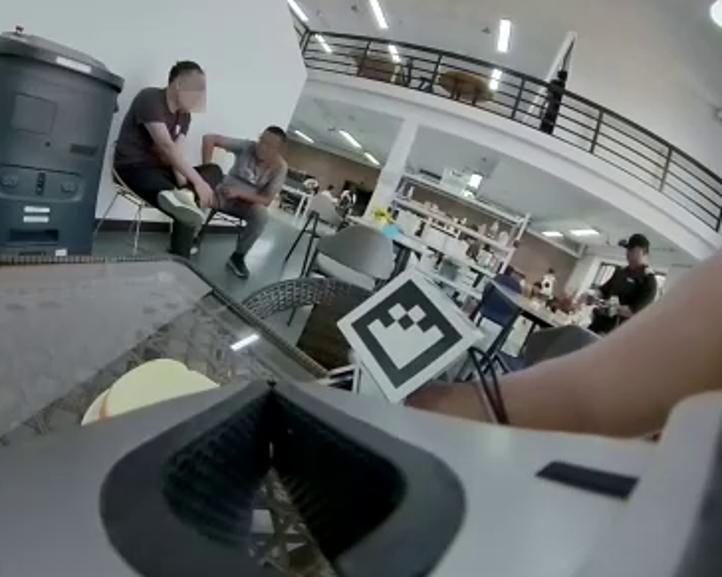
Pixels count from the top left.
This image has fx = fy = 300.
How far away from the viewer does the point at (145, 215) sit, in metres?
1.89
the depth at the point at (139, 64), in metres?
1.20
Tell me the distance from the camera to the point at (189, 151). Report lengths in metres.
1.95
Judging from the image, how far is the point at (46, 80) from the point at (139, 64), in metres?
1.12
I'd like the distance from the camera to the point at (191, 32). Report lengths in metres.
1.39
